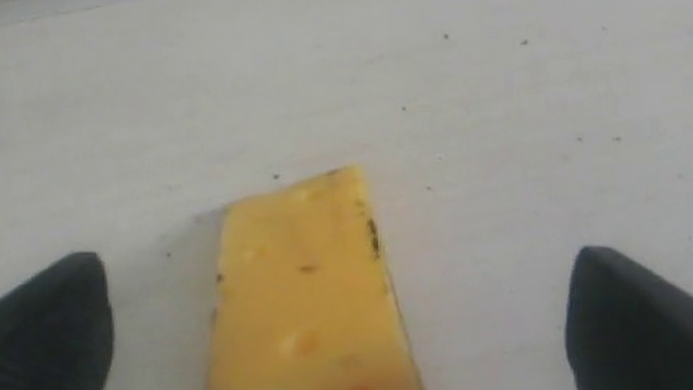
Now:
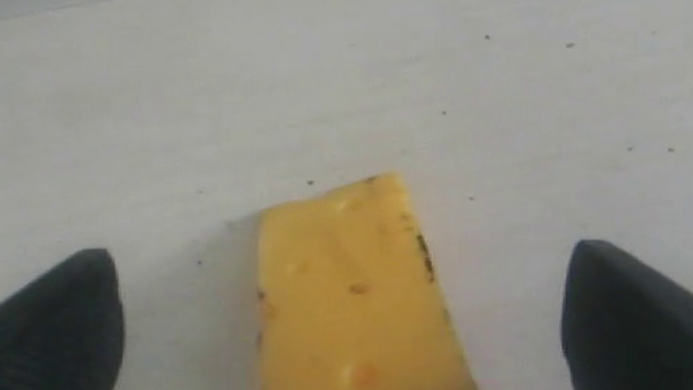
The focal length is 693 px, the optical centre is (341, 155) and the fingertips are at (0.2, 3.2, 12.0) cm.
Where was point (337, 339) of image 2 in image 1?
[284, 313]
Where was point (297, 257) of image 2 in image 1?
[255, 243]
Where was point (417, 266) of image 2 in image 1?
[365, 246]
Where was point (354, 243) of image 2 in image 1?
[310, 229]
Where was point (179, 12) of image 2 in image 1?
[155, 19]
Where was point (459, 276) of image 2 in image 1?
[416, 261]
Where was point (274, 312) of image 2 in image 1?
[230, 292]
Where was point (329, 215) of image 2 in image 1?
[289, 205]
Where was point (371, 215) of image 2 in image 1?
[329, 203]
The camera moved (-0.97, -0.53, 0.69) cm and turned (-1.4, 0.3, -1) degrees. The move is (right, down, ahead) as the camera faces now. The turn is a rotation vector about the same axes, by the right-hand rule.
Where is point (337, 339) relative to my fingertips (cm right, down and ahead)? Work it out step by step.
Same point in image 1: (284, 313)
Lens distortion: small
Without the rotation = (284, 313) rotated by (1.4, -0.3, 1) degrees = (278, 294)
Parallax in x = 278 - 337 = -59 px
Pixels from centre = 278 - 341 = -63 px
Depth = (focal length · move right - pixels from centre · move ahead) / parallax = (693 · (-0.97) - (-63) · 0.69) / (-59) = (-672.21 - (-43.47)) / (-59) = -628.74 / (-59) = 10.7 cm
Right of the camera = (x - centre x) · depth / focal length = (337 - 341) · 10.7 / 693 = -0.1 cm
Down from the camera = (y - centre y) · depth / focal length = (339 - 155) · 10.7 / 693 = 2.8 cm
Offset = (right, down, depth) - fingertips = (-0.1, 2.8, 10.7) - (0.2, 3.2, 12.0) = (-0.3, -0.4, -1.3) cm
Between the fingers? yes
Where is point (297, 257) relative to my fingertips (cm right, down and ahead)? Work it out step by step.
Same point in image 1: (255, 243)
Lens distortion: small
Without the rotation = (255, 243) rotated by (1.4, -0.3, 1) degrees = (250, 224)
Parallax in x = 250 - 297 = -47 px
Pixels from centre = 250 - 341 = -91 px
Depth = (focal length · move right - pixels from centre · move ahead) / parallax = (693 · (-0.97) - (-91) · 0.69) / (-47) = (-672.21 - (-62.79)) / (-47) = -609.42 / (-47) = 13.0 cm
Right of the camera = (x - centre x) · depth / focal length = (297 - 341) · 13.0 / 693 = -0.8 cm
Down from the camera = (y - centre y) · depth / focal length = (257 - 155) · 13.0 / 693 = 1.9 cm
Offset = (right, down, depth) - fingertips = (-0.8, 1.9, 13.0) - (0.2, 3.2, 12.0) = (-1.0, -1.3, 1.0) cm
Between the fingers? maybe
